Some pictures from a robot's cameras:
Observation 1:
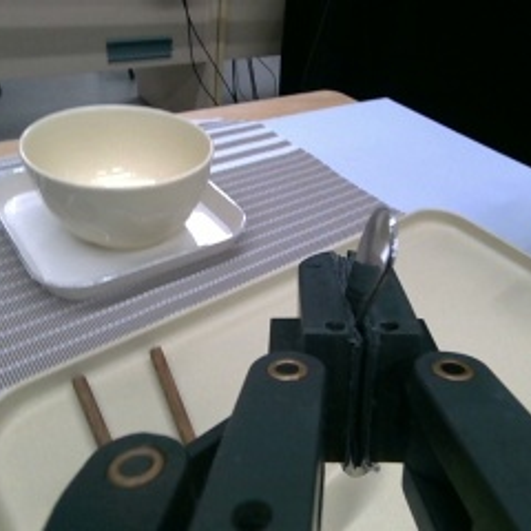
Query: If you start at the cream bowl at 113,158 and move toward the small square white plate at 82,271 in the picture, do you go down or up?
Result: down
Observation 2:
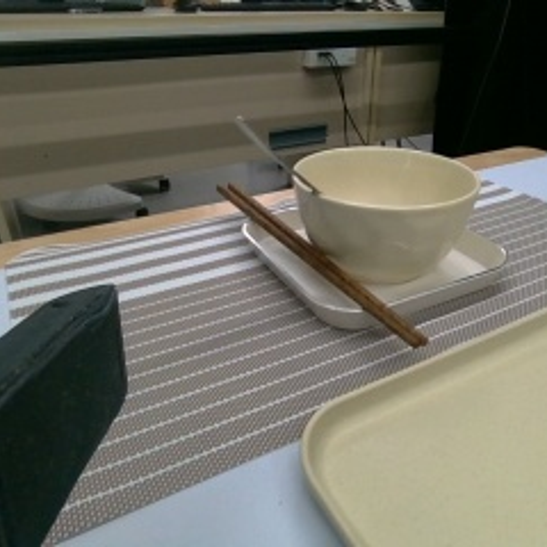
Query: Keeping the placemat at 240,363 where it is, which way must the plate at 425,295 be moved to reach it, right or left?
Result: left
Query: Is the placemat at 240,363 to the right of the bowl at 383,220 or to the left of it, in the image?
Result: left
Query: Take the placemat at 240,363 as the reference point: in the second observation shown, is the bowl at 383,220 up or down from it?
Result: up
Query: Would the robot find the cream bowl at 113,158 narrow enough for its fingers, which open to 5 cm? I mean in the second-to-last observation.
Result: no
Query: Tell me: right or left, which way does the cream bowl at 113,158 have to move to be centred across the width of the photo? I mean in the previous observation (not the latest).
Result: right
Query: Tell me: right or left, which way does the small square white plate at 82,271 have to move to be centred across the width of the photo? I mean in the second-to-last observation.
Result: right
